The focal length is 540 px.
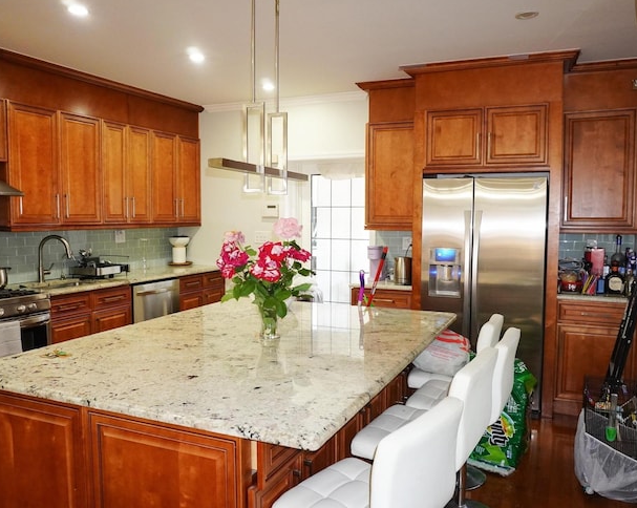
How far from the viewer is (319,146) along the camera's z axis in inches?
206

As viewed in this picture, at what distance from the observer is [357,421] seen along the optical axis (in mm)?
2425

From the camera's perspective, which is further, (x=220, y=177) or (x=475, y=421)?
(x=220, y=177)

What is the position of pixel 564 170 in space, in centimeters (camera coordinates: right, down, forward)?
(188, -64, 417)

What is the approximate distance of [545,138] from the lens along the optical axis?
3.89 metres

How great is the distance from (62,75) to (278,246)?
10.2 feet

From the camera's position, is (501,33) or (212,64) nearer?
(501,33)

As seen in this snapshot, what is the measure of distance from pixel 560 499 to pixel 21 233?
4.22m

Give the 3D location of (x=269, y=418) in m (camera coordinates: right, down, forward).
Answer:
(-0.14, 0.45, 1.50)

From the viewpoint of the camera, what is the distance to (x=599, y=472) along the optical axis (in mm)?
2826

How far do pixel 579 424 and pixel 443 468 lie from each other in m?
1.92

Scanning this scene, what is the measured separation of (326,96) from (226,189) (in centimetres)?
148

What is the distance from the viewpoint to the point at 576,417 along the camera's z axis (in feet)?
13.0

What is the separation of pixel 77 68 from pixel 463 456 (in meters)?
4.06

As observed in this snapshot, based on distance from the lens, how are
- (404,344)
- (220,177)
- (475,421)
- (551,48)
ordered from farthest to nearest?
1. (220,177)
2. (551,48)
3. (404,344)
4. (475,421)

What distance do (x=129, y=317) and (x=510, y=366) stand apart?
3.29 metres

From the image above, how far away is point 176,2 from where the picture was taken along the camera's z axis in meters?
2.93

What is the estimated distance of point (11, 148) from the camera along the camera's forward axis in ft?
12.9

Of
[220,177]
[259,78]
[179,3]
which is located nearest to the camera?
[179,3]

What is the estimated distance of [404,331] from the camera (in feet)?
8.65

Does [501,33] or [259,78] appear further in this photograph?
[259,78]

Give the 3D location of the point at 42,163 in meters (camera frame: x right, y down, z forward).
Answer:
(-2.13, -0.70, 4.17)

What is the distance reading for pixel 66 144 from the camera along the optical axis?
14.4ft
